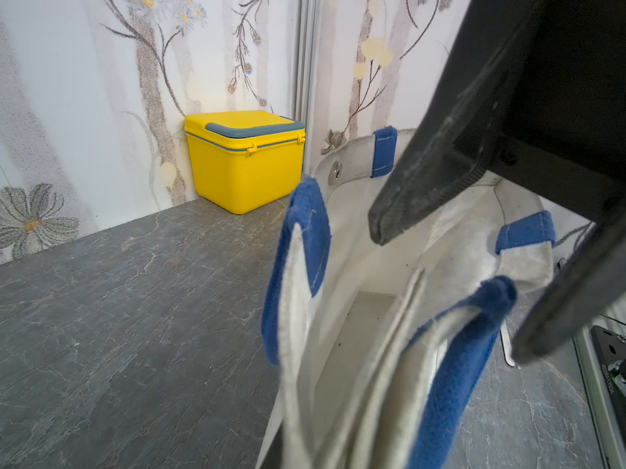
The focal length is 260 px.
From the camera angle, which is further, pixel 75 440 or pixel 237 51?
pixel 237 51

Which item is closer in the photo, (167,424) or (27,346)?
(167,424)

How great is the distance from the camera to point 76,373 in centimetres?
25.4

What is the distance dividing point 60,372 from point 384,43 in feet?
2.194

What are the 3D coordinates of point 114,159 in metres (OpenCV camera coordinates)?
(-0.297, -0.106, 0.421)

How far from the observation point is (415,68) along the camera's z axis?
51.7 centimetres

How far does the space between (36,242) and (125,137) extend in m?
0.174

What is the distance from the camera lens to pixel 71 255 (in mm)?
362

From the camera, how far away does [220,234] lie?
0.421 meters

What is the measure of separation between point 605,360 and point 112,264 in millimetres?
627

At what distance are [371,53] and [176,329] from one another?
58.9cm

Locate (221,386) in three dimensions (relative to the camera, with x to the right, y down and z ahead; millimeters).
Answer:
(-83, 132, 254)

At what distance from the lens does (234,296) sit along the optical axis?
0.332 metres

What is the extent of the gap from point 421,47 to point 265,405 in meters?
0.609

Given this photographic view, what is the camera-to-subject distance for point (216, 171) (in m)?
0.460

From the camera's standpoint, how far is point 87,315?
0.296 metres

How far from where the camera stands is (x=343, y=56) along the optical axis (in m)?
0.580

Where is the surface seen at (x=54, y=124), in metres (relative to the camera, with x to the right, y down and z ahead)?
(-0.326, -0.131, 0.360)

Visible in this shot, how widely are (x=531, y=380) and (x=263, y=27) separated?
691 mm

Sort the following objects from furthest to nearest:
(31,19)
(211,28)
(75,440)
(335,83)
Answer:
(335,83), (211,28), (31,19), (75,440)

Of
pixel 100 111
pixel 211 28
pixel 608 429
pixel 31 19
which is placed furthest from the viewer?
pixel 211 28

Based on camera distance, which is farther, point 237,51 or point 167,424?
point 237,51

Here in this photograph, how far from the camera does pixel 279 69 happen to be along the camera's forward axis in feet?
1.968
